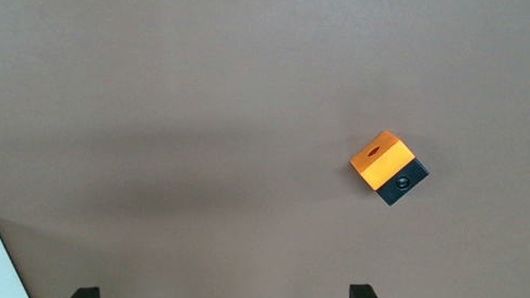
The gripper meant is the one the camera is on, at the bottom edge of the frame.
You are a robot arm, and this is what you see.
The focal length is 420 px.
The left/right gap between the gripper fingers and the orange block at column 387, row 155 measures 8 in to the right.
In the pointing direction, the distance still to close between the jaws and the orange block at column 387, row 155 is 16 in.
